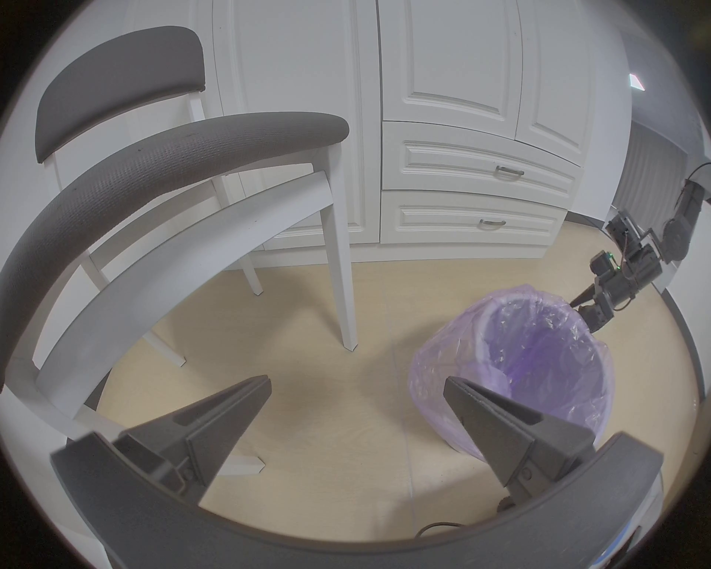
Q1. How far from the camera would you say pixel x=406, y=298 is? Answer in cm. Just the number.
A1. 56.1

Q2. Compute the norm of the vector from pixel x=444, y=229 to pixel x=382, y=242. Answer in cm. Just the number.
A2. 21.5

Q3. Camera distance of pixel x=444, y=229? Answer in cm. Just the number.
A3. 59.2

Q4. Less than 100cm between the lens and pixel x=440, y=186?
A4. yes

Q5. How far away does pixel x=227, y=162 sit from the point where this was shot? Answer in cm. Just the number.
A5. 8.4

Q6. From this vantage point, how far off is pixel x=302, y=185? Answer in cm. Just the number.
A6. 16.4

